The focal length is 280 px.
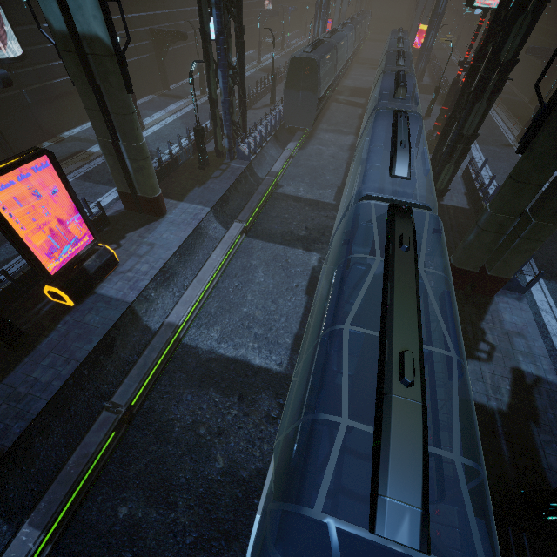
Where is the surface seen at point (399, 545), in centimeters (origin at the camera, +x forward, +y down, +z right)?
(277, 266, 121)

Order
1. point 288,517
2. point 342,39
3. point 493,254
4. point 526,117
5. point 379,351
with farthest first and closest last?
point 342,39
point 526,117
point 493,254
point 288,517
point 379,351

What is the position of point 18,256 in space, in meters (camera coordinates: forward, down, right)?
(12.05, -0.96, -11.24)

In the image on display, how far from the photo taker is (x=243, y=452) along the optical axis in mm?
8367

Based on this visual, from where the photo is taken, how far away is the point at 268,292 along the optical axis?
1264 cm

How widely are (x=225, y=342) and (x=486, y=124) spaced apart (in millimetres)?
31421

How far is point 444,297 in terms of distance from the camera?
222 inches

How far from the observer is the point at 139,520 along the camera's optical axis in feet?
23.8

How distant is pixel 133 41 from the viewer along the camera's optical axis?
24938 mm

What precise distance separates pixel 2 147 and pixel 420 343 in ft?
82.0

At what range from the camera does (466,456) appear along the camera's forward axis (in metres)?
7.59

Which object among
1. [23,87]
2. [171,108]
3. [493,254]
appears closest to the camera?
[493,254]

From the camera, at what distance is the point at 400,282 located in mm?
4836

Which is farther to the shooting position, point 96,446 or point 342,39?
point 342,39

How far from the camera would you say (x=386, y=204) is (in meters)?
7.02

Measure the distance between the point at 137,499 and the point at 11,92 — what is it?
78.3 ft

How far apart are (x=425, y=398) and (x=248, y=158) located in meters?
18.6

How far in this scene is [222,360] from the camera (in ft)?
33.9

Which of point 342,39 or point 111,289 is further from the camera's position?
point 342,39

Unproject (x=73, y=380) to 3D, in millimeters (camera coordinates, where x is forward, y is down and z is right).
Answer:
(8734, 3207, -6428)

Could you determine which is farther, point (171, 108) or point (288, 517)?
point (171, 108)

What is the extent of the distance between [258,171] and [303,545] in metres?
19.3

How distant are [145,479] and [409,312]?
8.47 m
